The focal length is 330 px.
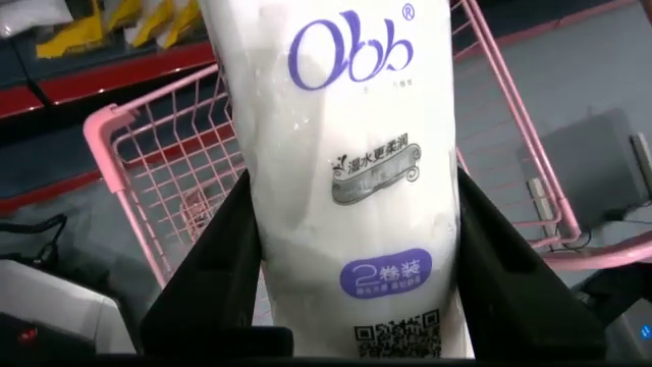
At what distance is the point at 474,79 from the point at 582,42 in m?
0.684

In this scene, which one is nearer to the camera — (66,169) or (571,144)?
(66,169)

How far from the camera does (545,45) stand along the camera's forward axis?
61.13 inches

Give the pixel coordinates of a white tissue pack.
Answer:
[351,152]

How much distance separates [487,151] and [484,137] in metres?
0.062

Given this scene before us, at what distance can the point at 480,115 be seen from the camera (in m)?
1.411

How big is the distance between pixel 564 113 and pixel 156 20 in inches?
67.94

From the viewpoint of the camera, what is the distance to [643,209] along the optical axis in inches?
57.84

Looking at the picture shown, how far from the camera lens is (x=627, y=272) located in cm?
121.7

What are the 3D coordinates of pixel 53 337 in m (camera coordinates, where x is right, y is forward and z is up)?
(-0.555, 0.700, -0.323)

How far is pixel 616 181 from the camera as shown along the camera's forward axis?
1.567m

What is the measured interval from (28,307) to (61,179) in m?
0.306

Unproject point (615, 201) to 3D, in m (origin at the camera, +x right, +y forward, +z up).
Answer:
(1.351, 1.530, -0.088)

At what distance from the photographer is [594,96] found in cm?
159.5

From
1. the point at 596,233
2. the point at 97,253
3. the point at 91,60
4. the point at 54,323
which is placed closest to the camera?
the point at 91,60

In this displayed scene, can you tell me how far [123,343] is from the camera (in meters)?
0.732

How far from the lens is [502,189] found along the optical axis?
1.416 metres
